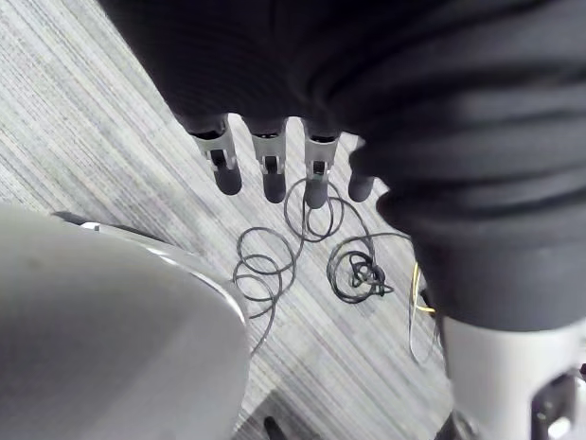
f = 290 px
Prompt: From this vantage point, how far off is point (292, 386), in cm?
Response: about 60.4 centimeters

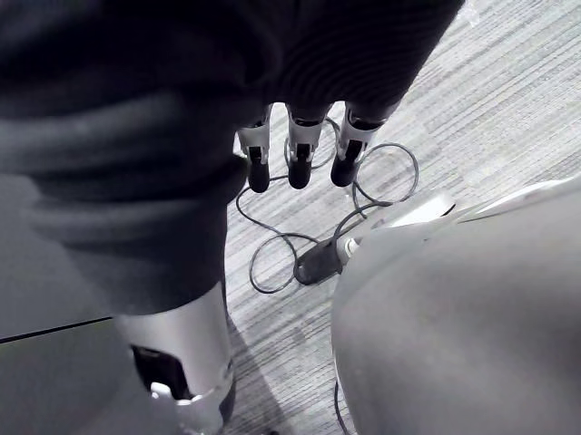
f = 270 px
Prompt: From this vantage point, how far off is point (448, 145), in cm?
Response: about 51.9 centimeters

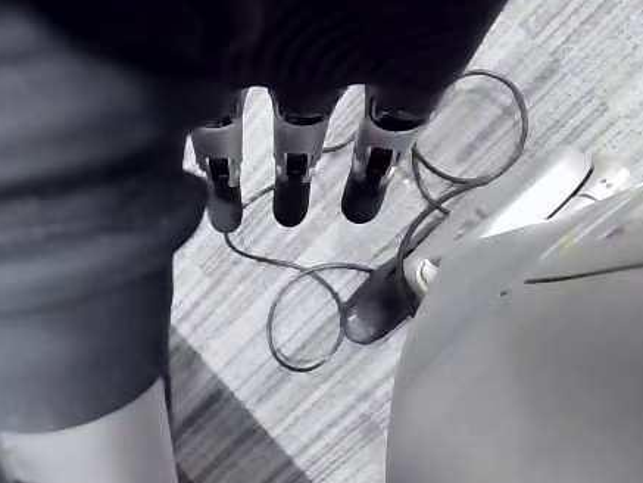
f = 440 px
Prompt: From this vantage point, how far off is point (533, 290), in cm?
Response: about 13.8 centimeters

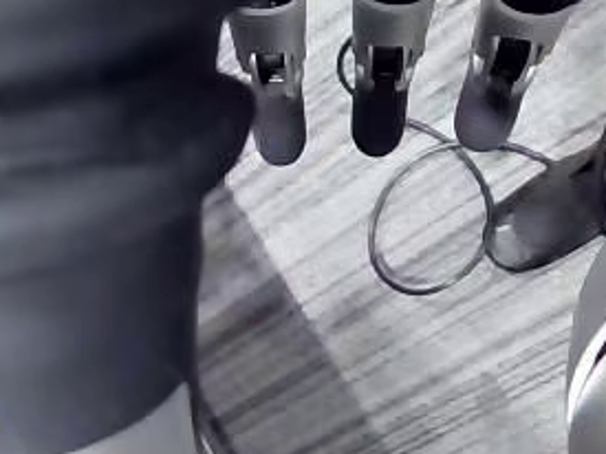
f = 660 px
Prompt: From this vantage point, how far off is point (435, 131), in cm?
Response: about 53.8 centimeters

